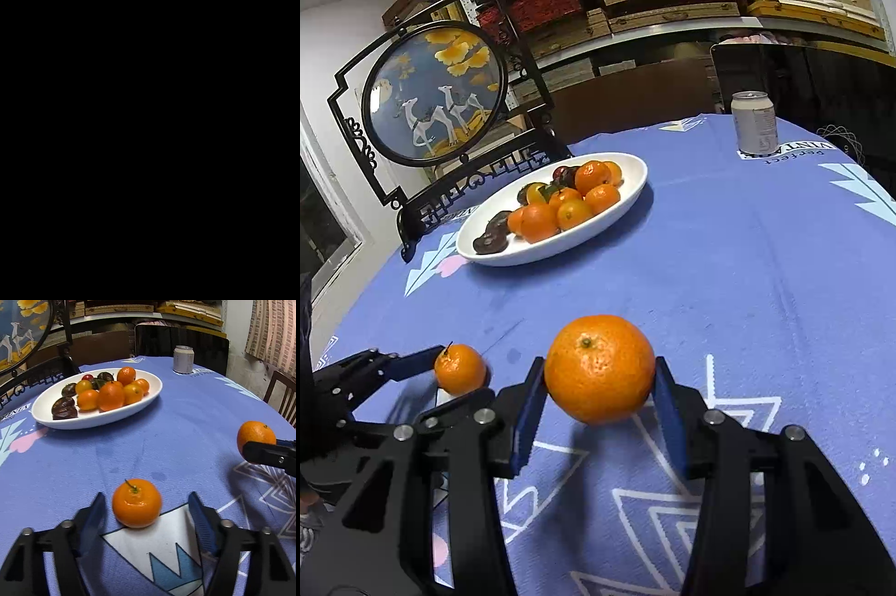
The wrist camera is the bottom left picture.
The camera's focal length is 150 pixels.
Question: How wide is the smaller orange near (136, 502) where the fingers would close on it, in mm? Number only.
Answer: 38

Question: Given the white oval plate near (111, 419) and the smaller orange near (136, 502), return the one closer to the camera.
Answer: smaller orange

